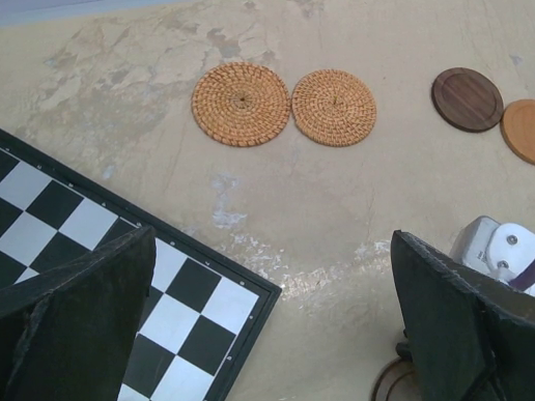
Can you see if the checkerboard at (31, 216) is left of the fingertips? Write 1 for yes and 0 for no. 1
Is the tan wooden coaster at (241, 99) less than 10 centimeters from the gripper's fingertips? Write 1 for yes and 0 for no. 0
The dark brown coaster at (467, 97) — how far ahead of the fingertips along the approach axis? approximately 30.8 centimeters
